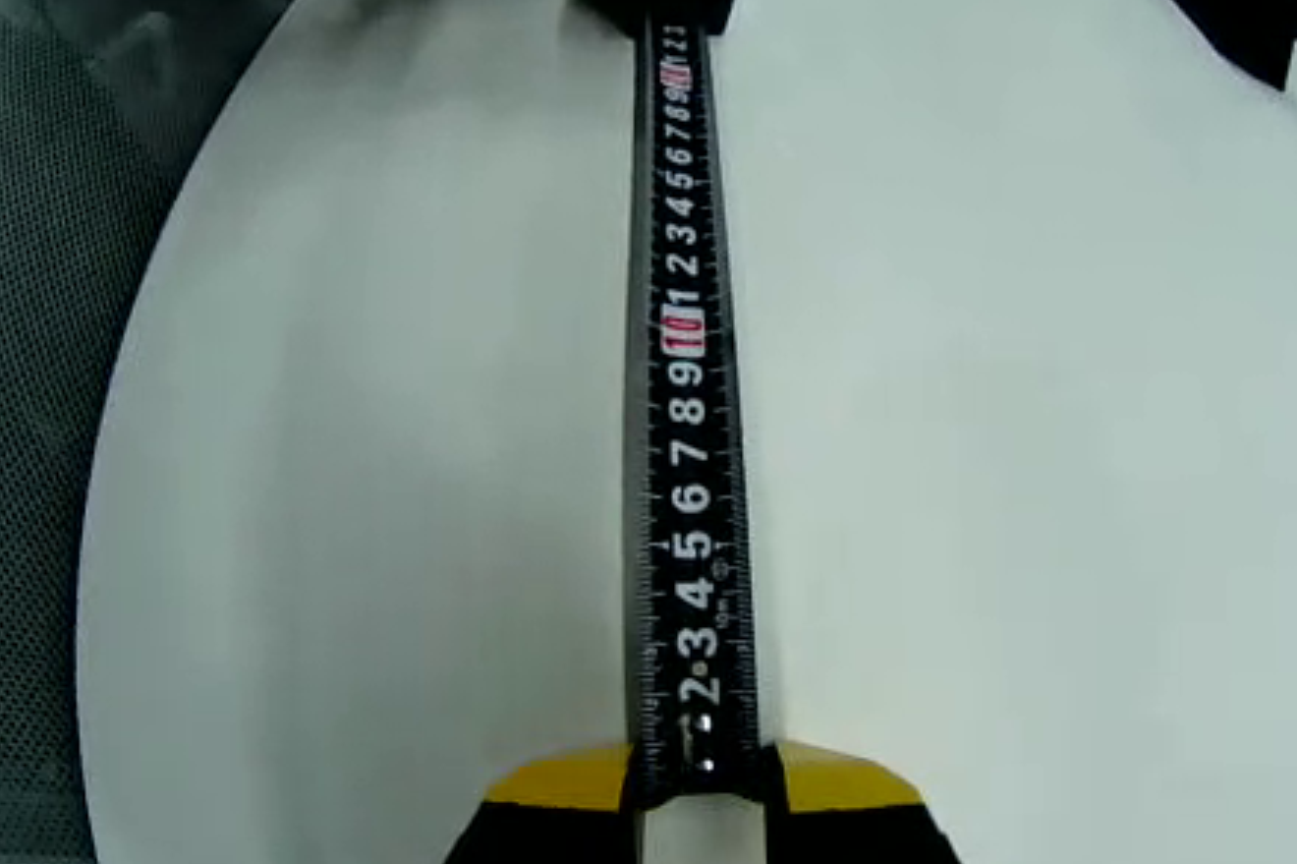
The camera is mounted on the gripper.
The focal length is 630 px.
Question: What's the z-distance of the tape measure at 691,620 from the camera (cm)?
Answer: 12.1cm.

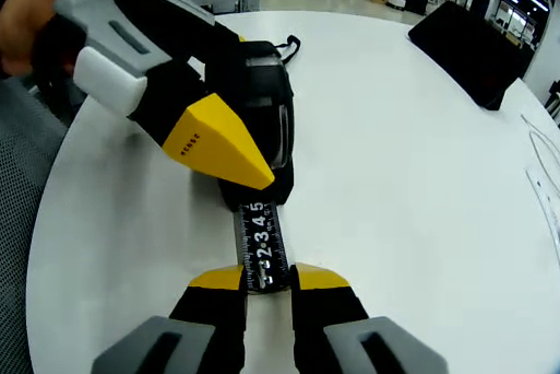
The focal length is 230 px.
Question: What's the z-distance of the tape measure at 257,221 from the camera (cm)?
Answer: 12.9cm.

